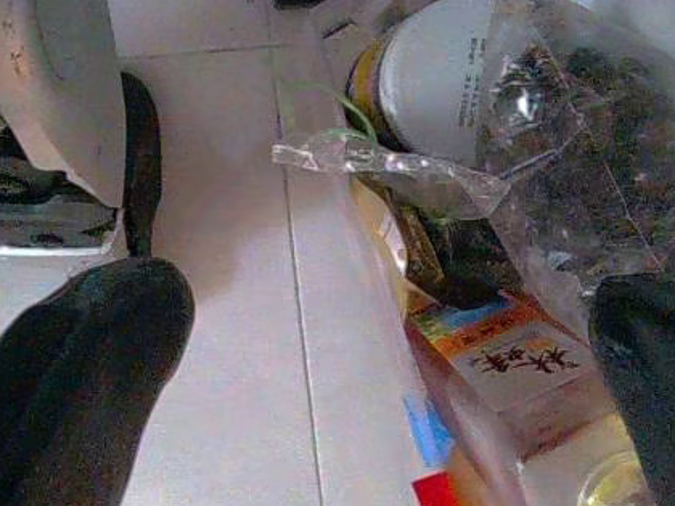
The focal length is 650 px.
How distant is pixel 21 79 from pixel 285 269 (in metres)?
0.45

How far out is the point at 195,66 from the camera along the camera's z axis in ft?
1.90

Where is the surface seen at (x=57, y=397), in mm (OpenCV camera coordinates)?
(-28, 14, 63)

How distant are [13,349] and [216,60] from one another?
0.55 m

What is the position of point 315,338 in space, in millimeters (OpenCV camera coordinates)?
(-21, 81, 620)

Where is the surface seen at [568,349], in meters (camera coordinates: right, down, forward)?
(0.083, 0.035, 0.237)

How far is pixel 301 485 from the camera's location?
61.5 centimetres

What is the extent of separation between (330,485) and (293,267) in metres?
0.21

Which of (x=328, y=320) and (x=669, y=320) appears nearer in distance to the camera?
(x=669, y=320)

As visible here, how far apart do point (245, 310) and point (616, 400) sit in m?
0.53

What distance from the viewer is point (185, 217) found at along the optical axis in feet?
1.94

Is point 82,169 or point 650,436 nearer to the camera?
point 650,436

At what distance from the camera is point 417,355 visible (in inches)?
11.92

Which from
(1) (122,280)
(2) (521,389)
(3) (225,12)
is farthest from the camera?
(3) (225,12)

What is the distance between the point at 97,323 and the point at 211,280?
0.54m

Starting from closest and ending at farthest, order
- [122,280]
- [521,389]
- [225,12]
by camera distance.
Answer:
[122,280]
[521,389]
[225,12]

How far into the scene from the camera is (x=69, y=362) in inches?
2.64

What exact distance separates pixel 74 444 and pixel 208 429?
559 millimetres

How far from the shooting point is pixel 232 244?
0.60 m

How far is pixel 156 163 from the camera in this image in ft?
1.84

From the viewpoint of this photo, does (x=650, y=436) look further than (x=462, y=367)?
No

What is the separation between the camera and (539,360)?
0.24m

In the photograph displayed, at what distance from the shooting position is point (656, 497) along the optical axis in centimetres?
9.2
